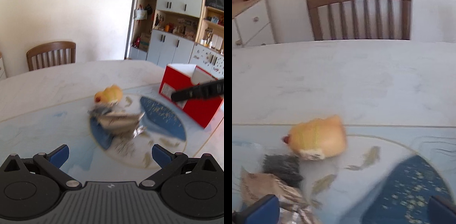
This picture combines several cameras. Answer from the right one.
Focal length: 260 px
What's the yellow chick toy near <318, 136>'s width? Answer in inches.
1.9 inches
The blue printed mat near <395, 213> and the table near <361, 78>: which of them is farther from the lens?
the table
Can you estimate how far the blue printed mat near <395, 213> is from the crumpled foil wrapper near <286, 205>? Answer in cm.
11.2 centimetres
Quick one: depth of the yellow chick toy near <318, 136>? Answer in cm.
30.0 centimetres
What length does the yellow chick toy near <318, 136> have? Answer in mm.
69 millimetres
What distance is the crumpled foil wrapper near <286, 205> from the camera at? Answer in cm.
23.8 centimetres
